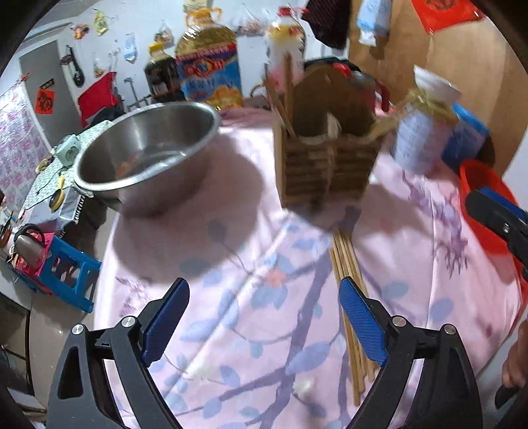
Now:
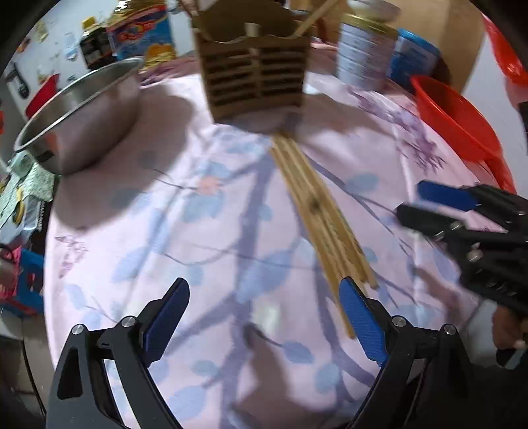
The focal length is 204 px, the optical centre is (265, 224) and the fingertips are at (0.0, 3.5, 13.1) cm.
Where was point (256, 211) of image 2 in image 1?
[310, 309]
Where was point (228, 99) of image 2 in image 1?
[299, 191]
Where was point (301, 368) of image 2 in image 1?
[317, 420]
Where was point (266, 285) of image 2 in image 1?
[307, 365]
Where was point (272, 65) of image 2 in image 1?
[344, 165]
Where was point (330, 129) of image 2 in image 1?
[380, 231]
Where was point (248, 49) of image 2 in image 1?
[326, 148]
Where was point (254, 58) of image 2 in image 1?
[329, 156]
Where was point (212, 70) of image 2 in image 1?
[290, 165]
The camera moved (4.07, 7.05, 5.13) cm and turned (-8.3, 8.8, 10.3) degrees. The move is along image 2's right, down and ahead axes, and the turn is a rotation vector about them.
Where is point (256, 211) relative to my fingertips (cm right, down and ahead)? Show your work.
Same point in image 1: (310, 309)
Lens distortion: too large to triangulate
Depth ≈ 18.9 cm
Right of the camera = (x - centre x) · depth / focal length = (256 - 265) · 18.9 / 204 = -0.8 cm
Down from the camera = (y - centre y) · depth / focal length = (211 - 224) · 18.9 / 204 = -1.2 cm
From the fingertips = (right, down, depth) - fingertips = (-0.8, -1.2, 18.9) - (0.0, 3.5, 13.1) = (-0.8, -4.7, 5.8) cm
Would the fingertips close on that exact spot? no
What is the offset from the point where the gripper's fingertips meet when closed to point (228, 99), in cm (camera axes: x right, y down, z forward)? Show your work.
Same point in image 1: (299, 191)
Lens distortion: too large to triangulate
Depth ≈ 22.6 cm
Right of the camera ≈ -4.7 cm
Down from the camera ≈ -16.4 cm
From the fingertips = (right, down, depth) - fingertips = (-4.7, -16.4, 22.6) - (0.0, 3.5, 13.1) = (-4.7, -19.9, 9.5) cm
Would the fingertips close on that exact spot? no
